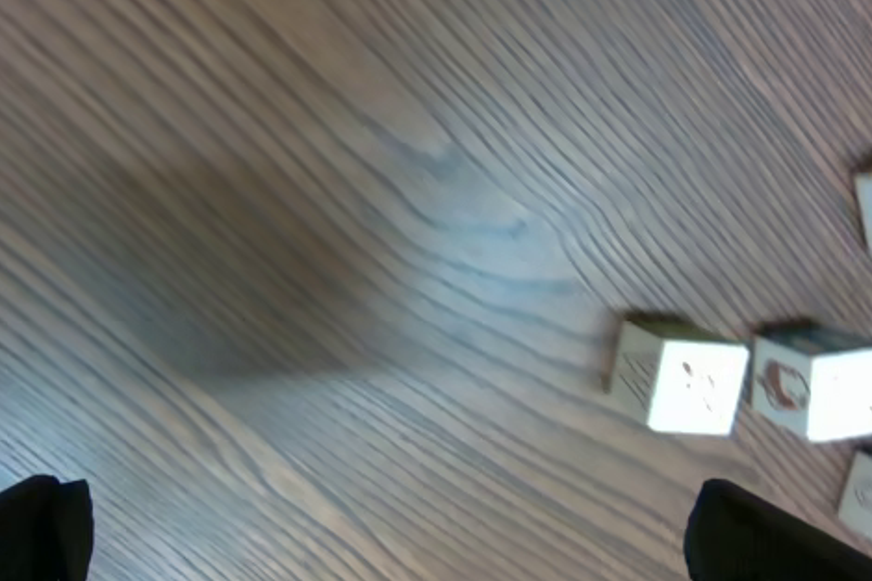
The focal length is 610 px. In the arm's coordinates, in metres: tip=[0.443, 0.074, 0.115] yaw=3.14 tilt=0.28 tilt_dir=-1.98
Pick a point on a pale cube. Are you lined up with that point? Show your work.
Pale cube: pixel (822, 370)
Spot straight below the gripper: (324, 327)
Gap right in the picture ≈ 0.167 m
Gap up in the picture ≈ -0.010 m
Picture right, in the arm's axes = (cos(yaw), sin(yaw)) = (cos(3.14), sin(3.14)) = (-1.000, 0.002)
Picture up, in the arm's axes = (-sin(yaw), cos(yaw)) = (-0.002, -1.000)
Move = gap right × picture right + gap up × picture up = 0.167 × (-1.000, 0.002) + (-0.010) × (-0.002, -1.000) = (-0.167, 0.010) m
Goal = tip + move = (0.443, 0.074) + (-0.167, 0.010) = (0.276, 0.084) m
Distance to move = √((-0.167)² + 0.010²) = 0.167 m
Lined up (within 0.02 m)? 0.167 ≥ 0.02, so no
